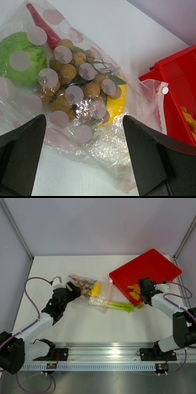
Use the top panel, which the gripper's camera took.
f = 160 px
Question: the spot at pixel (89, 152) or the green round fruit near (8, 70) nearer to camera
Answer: green round fruit near (8, 70)

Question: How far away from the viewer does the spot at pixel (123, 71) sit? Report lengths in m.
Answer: 0.406

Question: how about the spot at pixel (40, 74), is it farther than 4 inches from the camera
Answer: yes

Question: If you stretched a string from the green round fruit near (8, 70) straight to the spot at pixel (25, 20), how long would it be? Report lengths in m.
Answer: 0.145

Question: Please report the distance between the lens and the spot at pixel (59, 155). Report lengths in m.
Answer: 0.262

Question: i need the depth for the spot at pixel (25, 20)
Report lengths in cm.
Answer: 28.7

